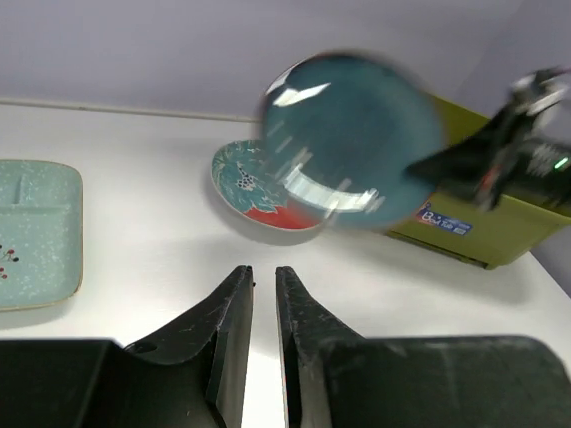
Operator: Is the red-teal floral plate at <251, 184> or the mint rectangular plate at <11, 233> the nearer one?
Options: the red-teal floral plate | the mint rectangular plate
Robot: the mint rectangular plate
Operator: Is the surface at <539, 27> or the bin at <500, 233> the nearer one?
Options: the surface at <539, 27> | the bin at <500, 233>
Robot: the bin at <500, 233>
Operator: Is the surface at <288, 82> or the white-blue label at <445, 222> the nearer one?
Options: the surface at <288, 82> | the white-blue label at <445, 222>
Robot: the surface at <288, 82>
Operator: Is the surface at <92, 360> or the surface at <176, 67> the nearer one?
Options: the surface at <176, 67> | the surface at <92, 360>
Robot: the surface at <92, 360>
